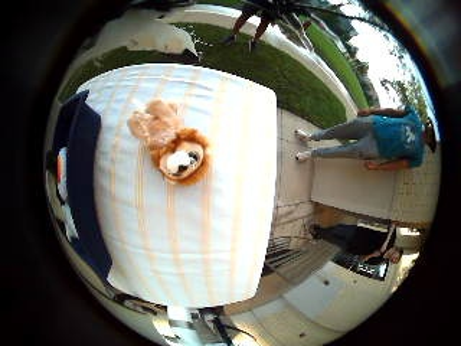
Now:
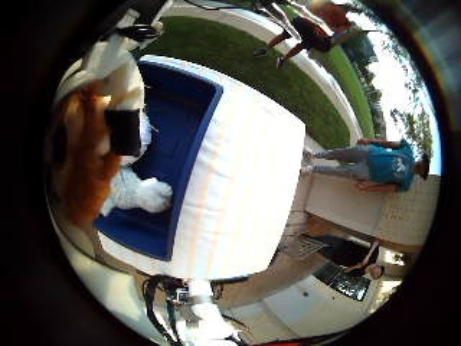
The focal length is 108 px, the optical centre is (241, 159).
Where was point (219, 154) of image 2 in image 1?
[119, 173]
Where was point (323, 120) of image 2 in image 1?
[313, 98]
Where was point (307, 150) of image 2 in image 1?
[301, 133]
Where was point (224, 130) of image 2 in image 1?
[120, 136]
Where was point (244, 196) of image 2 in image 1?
[168, 229]
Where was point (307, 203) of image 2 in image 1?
[312, 192]
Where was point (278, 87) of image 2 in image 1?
[255, 70]
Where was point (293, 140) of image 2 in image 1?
[250, 119]
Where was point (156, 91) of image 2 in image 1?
out of view
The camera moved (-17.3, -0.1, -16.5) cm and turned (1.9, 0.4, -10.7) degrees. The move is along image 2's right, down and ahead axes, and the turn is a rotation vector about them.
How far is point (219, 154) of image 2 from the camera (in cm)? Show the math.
Match in image 1: (119, 173)
Lens distortion: too large to triangulate
Estimated depth ~ 29.2 cm
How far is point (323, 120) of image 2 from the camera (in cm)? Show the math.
Match in image 1: (313, 98)
Lens distortion: too large to triangulate
Estimated depth ~ 181.1 cm
